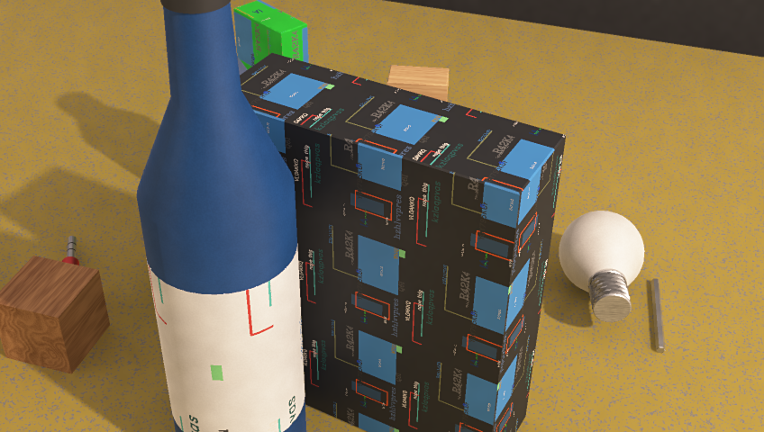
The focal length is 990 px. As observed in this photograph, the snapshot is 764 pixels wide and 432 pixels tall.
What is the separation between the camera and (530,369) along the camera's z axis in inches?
22.83

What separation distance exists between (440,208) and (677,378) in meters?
0.26

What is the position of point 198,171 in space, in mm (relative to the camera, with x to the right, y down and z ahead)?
(-82, -20, 443)

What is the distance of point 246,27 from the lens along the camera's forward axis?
86.7cm

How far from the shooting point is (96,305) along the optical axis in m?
0.65

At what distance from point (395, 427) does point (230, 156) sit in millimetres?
218

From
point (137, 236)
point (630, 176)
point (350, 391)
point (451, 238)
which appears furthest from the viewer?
point (630, 176)

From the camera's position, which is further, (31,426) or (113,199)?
(113,199)

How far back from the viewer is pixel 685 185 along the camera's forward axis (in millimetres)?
816

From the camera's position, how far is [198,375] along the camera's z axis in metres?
0.51

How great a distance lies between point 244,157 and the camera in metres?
0.45

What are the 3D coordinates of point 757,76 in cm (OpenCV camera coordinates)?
(36.9, -13.7, 97.1)

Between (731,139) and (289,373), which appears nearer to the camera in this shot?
(289,373)

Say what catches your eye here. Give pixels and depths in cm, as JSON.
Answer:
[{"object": "cube", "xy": [52, 314], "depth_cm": 60.8}, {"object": "box", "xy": [412, 247], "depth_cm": 49.8}]

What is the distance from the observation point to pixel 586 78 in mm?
963

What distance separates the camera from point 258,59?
87.4 cm

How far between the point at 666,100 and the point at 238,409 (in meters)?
0.58

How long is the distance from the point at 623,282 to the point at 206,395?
293 mm
